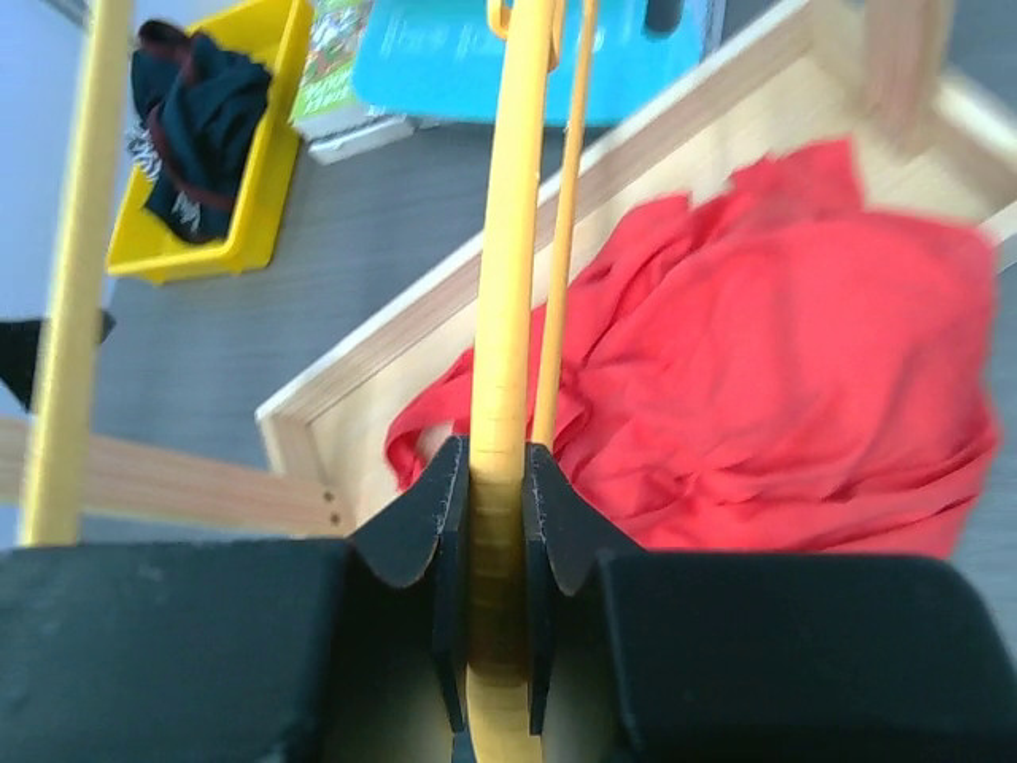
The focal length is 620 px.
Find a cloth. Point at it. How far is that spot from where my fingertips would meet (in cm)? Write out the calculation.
Where the fingertips would meet: pixel (499, 456), depth ≈ 14.9 cm
Cloth: pixel (199, 94), depth ≈ 66.8 cm
Forward = object depth - fingertip depth = 66.8 - 14.9 = 51.9 cm
Right of the fingertips ≈ -33.5 cm
Down from the fingertips ≈ -32.8 cm
Total distance = √(forward² + right² + down²) = √(51.9² + (-33.5)² + (-32.8)²) = 69.9 cm
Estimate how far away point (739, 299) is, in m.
0.362
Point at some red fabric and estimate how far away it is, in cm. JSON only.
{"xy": [774, 353], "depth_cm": 34.2}
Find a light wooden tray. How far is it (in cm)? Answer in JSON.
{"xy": [792, 83], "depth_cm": 47.0}
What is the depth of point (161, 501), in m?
0.380
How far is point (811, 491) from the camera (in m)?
0.347
